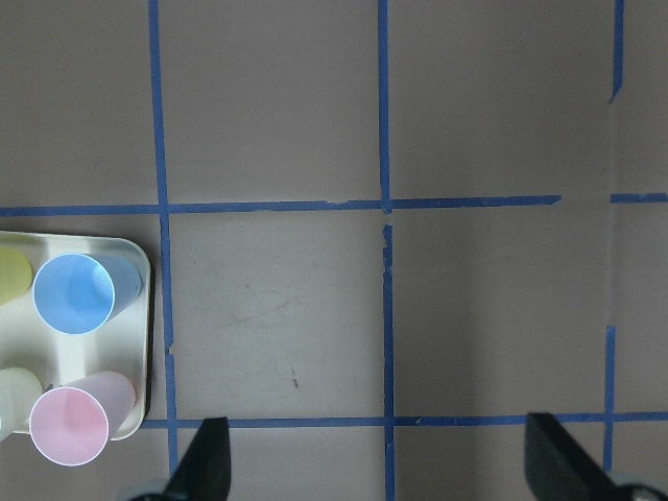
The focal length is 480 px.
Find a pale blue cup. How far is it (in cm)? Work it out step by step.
Location: (81, 291)
Opposite edges: (87, 255), (87, 333)
Span in the image = 333 - 255 = 78 px
Physical span ≈ 8.0 cm
Distance from the camera = focal length * physical span / span in the image = 480 * 8.0 / 78 = 49.2 cm
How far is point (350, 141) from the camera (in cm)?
51.4
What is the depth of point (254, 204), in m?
0.521
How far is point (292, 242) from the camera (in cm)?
52.4
